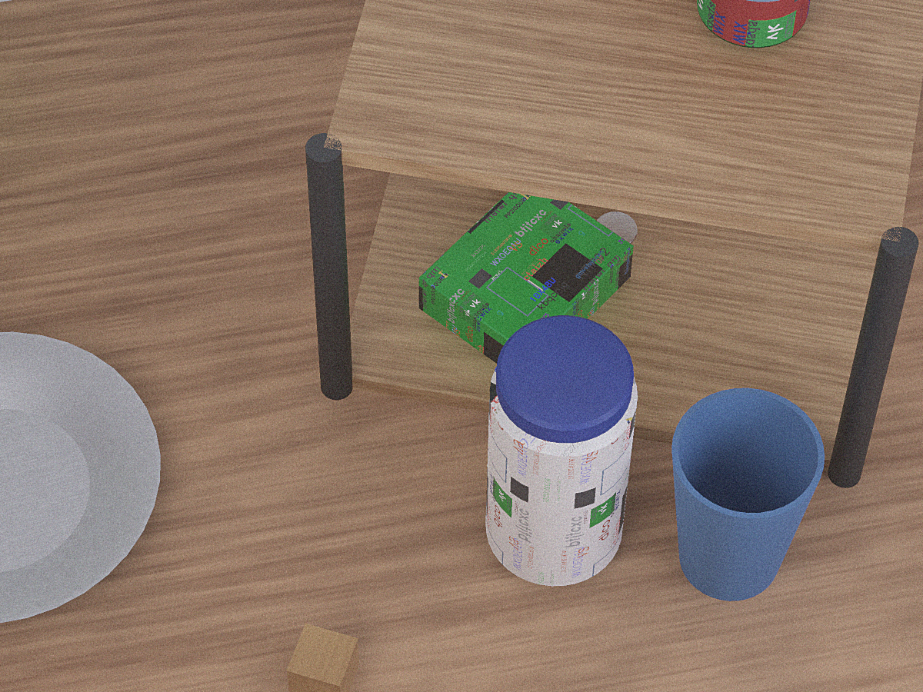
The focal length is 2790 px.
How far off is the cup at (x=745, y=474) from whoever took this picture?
Approximately 138 cm.

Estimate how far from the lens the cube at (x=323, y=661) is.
Approximately 133 cm.

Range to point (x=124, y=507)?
Approximately 139 cm.

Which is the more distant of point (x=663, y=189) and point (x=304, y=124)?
Point (x=304, y=124).

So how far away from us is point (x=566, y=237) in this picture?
Approximately 145 cm.

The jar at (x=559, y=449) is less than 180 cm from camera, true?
Yep.

